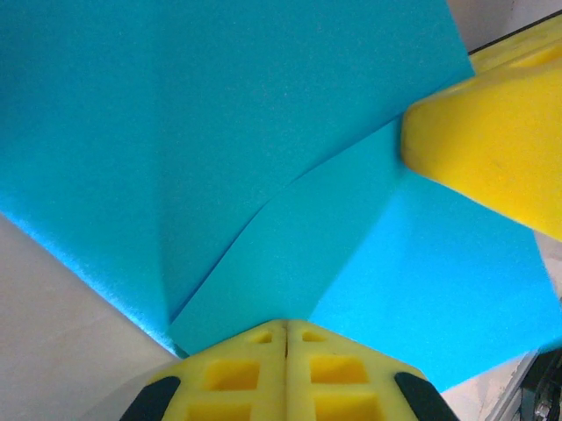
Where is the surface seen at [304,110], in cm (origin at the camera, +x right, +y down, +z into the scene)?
(0.5, -2.2, 7.7)

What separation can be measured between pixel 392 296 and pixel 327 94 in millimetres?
62

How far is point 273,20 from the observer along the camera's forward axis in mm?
68

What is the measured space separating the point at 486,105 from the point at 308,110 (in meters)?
0.035

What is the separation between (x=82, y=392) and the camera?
0.214ft

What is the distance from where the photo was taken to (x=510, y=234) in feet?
0.359

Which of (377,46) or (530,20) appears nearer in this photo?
(377,46)

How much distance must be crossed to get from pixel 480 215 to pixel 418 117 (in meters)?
0.044

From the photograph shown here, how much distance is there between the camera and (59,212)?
0.054 metres

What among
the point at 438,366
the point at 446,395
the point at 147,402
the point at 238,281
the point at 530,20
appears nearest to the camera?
the point at 147,402

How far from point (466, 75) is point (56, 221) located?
0.332ft

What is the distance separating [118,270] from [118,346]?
17mm

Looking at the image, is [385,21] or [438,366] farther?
[438,366]

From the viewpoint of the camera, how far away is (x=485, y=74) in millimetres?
76

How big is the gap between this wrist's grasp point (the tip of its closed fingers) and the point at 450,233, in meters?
0.057

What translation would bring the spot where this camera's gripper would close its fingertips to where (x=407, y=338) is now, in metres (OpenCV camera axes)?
(0.040, 0.007, 0.018)

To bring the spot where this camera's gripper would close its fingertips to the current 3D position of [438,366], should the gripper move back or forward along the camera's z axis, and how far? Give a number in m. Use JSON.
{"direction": "forward", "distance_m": 0.028}

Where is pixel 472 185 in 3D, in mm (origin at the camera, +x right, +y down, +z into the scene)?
(40, -5, 71)

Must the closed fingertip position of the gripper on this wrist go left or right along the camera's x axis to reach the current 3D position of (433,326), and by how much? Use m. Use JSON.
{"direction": "right", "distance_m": 0.049}

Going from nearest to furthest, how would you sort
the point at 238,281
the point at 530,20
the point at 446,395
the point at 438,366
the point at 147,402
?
1. the point at 147,402
2. the point at 238,281
3. the point at 438,366
4. the point at 530,20
5. the point at 446,395

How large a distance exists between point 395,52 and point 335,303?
0.067 meters

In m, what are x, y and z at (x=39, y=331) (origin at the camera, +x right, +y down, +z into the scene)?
(-0.041, 0.021, 0.059)

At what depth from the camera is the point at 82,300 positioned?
62 mm

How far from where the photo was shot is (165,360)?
74 millimetres

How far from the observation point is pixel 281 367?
0.067 m

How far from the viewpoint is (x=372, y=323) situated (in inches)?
4.09
